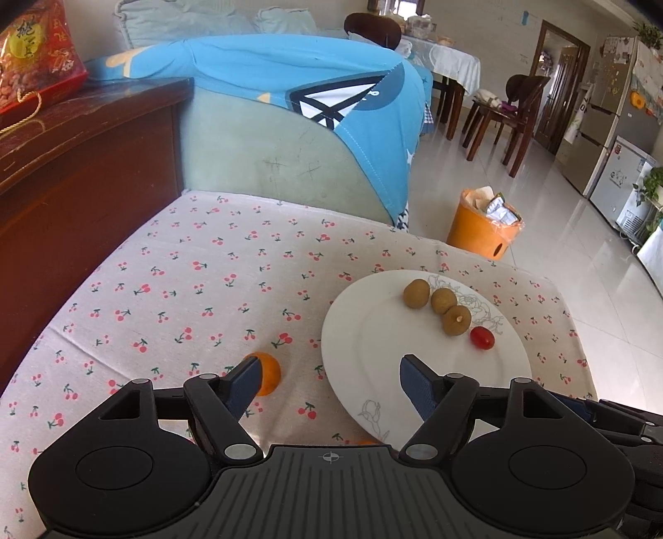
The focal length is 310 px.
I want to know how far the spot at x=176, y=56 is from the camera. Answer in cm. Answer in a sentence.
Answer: It's about 29.3 centimeters away.
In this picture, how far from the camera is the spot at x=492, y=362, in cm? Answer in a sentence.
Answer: Its depth is about 26.4 centimeters.
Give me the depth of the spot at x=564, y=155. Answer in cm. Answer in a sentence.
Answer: I'd estimate 261.4 centimeters.
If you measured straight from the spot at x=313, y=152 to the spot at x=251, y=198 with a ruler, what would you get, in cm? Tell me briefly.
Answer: Straight line: 10.9 centimeters.
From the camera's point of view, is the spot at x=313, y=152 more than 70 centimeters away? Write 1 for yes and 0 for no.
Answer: 0
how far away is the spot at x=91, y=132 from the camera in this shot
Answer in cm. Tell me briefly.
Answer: Estimated at 20.2 centimeters.
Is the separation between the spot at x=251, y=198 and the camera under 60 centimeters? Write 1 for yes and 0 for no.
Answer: 1
